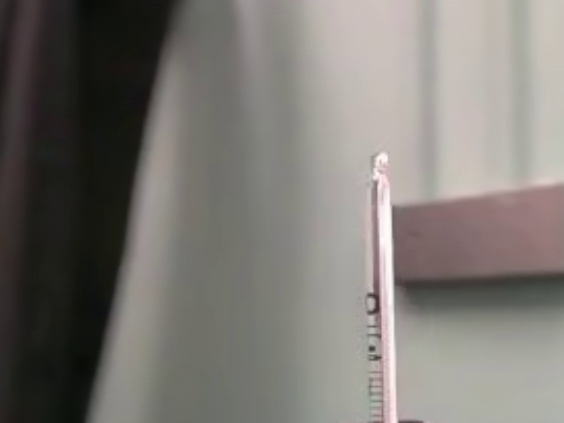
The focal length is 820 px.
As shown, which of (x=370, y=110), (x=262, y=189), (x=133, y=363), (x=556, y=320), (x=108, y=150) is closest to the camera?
(x=556, y=320)

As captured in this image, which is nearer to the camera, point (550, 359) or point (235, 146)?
point (550, 359)

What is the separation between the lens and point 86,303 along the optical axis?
1.278 meters

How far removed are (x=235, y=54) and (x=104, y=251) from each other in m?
0.376

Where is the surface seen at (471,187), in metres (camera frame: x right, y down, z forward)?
(0.210, -0.027, 0.893)

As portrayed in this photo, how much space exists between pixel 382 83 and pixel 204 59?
0.464m

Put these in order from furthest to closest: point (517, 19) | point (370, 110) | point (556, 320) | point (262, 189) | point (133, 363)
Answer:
1. point (133, 363)
2. point (262, 189)
3. point (370, 110)
4. point (517, 19)
5. point (556, 320)

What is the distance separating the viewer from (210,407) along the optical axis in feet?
4.094

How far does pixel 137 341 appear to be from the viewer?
1.451 meters

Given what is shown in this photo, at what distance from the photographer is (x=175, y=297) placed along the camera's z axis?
1369 millimetres

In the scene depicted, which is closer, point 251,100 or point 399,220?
point 399,220

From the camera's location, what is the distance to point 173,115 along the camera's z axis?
1461 mm

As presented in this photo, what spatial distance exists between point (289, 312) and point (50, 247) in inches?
12.71

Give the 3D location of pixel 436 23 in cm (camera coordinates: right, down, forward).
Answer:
(18.7, -22.7, 96.6)

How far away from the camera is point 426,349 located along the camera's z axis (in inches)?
36.19

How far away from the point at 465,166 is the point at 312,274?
0.288 metres

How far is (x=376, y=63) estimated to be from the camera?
1.045m

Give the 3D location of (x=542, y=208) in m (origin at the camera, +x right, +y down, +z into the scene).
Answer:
(0.248, -0.003, 0.766)

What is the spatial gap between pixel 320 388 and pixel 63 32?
573 mm

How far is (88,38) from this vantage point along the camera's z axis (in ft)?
4.354

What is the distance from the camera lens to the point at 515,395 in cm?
81.7

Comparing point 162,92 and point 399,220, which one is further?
point 162,92

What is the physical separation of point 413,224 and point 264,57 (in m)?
0.467
